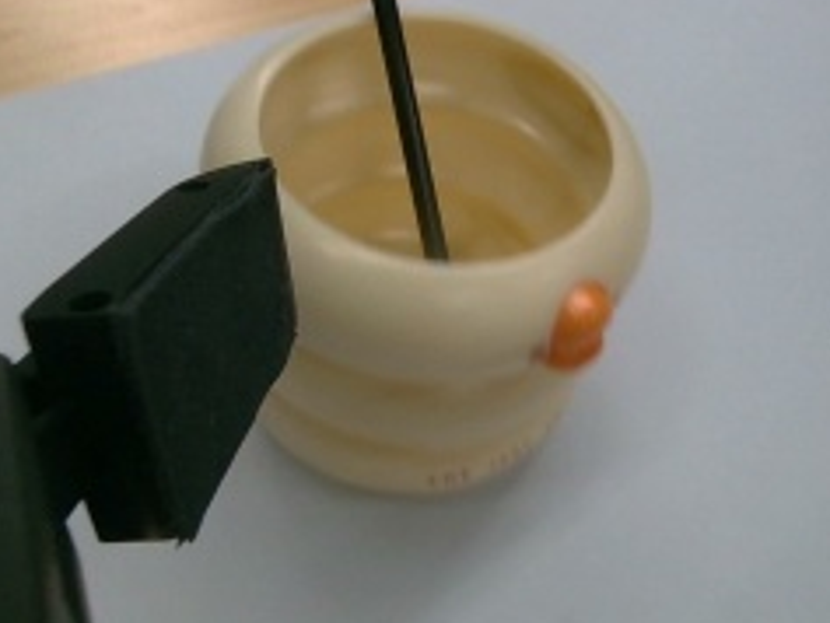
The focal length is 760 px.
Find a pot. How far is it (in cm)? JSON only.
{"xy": [439, 316], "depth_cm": 14.7}
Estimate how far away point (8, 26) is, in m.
0.32
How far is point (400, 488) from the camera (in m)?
0.20
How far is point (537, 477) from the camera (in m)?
0.23
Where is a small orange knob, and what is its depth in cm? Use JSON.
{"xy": [579, 323], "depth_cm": 15.5}
